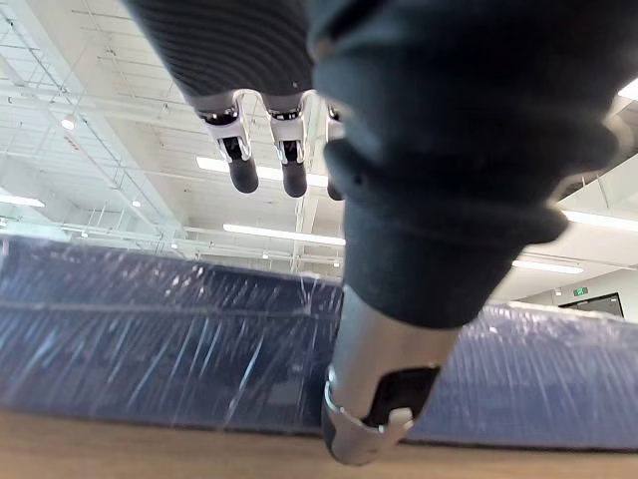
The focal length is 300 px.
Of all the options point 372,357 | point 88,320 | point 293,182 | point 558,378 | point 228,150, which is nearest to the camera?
point 372,357

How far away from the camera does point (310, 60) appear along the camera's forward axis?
74mm

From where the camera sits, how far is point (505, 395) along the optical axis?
0.102 meters

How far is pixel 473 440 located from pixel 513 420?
0.017 m

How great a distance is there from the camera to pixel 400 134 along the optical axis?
44 mm

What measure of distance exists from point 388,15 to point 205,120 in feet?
0.315

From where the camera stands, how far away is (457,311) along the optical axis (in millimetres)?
58

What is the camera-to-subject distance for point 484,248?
5.0 cm

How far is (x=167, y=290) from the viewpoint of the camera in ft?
0.314

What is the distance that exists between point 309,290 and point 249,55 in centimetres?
6.9

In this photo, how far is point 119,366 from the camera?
0.083 metres

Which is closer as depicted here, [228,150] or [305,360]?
[305,360]

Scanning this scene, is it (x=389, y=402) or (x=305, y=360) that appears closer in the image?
(x=389, y=402)

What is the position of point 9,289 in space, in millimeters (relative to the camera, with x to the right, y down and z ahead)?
(-93, 12, 87)

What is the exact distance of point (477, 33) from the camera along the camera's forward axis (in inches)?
1.42

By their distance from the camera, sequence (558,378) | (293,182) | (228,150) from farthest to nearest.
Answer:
(293,182) > (228,150) > (558,378)

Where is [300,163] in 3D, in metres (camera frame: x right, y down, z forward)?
(-0.015, -0.047, 0.165)

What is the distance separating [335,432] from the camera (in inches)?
2.96

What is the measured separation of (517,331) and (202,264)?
0.119 meters

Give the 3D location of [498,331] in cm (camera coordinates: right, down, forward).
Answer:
(6.4, 3.1, 11.4)

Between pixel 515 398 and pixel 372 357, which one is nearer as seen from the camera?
pixel 372 357

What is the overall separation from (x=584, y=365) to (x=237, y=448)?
0.417ft

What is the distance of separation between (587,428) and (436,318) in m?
0.095
